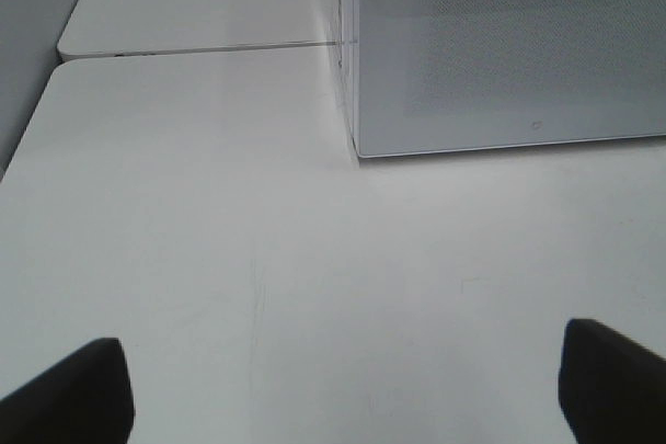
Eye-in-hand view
Operator: Please tell me how far I should go up or down in the tool frame to center on the microwave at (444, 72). No need to be exact. Answer in a sentence.
Robot: In the end effector frame, the vertical misalignment between the approach axis and the microwave is 37 mm up.
Operator: Is the microwave right of the gripper or left of it? Answer in a sentence.
Robot: The microwave is positioned to the gripper's right.
Operator: The microwave: still ahead of the fingertips after they advance 600 mm in the direction they face? True or false?
Robot: False
